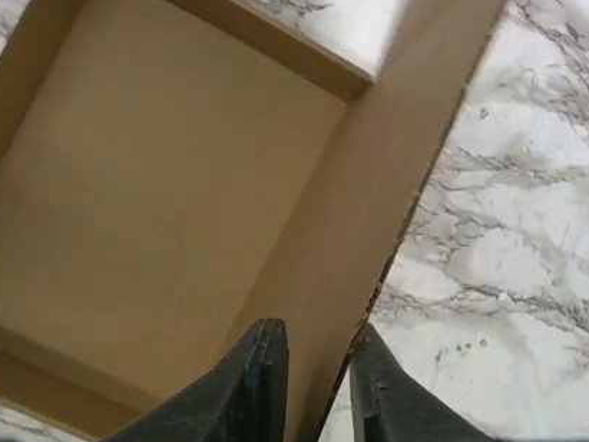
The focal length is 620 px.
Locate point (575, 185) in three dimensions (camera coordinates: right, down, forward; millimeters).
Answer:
(210, -26, 452)

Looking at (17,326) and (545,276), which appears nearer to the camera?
(17,326)

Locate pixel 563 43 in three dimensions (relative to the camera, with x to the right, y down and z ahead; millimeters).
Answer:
(198, -130, 448)

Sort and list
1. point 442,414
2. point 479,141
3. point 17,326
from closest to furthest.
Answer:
point 442,414 < point 17,326 < point 479,141

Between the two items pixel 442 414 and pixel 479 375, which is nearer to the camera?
pixel 442 414

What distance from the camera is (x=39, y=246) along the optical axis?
0.41 m

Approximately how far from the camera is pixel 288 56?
409 millimetres

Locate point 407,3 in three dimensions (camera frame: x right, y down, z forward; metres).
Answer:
(0.077, -0.146, 0.422)

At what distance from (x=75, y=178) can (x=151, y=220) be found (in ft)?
0.18

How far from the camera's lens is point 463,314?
444 millimetres

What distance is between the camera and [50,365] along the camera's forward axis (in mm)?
410

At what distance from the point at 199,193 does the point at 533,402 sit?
11.45 inches

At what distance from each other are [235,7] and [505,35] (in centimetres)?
19.5

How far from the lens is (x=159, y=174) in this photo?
0.41 metres

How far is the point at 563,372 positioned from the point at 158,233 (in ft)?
1.03

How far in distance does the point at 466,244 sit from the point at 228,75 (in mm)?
203

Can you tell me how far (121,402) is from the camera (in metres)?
0.42

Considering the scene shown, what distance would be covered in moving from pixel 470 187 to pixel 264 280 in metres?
0.16

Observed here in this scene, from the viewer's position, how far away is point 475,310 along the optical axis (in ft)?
1.46

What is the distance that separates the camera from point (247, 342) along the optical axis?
0.12 meters

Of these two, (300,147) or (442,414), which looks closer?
(442,414)

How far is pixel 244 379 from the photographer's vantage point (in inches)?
4.00

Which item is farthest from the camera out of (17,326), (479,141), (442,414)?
(479,141)
